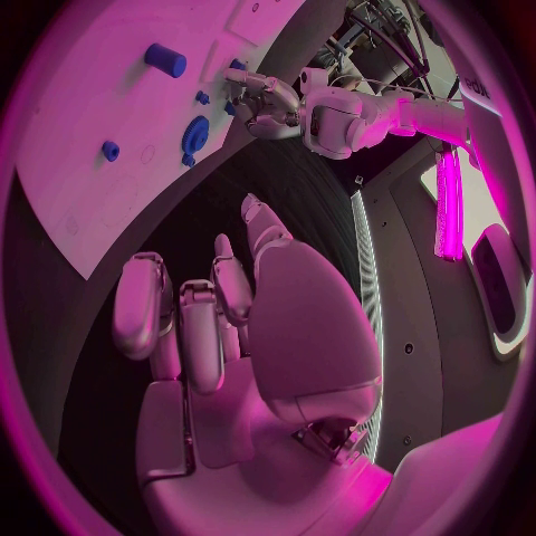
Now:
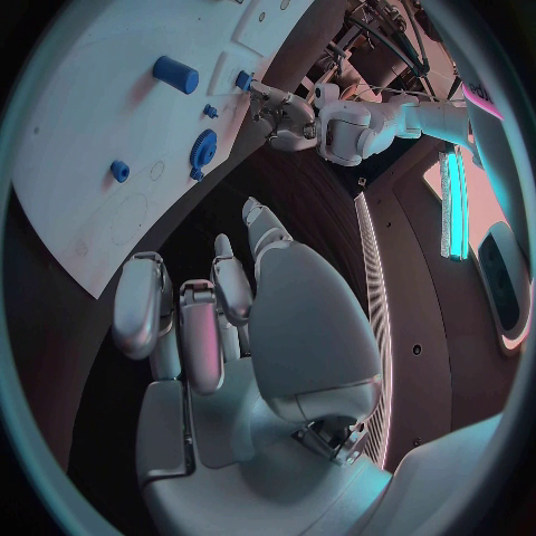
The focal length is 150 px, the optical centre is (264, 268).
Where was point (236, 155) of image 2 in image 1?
[230, 145]
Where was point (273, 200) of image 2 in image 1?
[268, 192]
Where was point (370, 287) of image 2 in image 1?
[363, 285]
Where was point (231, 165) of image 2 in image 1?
[225, 155]
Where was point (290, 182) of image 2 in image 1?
[287, 176]
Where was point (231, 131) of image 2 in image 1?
[225, 119]
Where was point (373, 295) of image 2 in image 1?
[366, 293]
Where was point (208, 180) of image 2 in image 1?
[201, 167]
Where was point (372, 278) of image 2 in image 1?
[366, 277]
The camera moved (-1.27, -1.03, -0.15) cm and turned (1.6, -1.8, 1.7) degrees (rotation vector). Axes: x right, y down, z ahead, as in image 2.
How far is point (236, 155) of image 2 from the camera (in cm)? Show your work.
Same point in image 1: (230, 145)
Lens distortion: too large to triangulate
Estimated depth ~ 42.9 cm
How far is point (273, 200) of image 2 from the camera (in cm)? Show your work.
Same point in image 1: (268, 192)
Lens distortion: too large to triangulate
Estimated depth ~ 97.3 cm
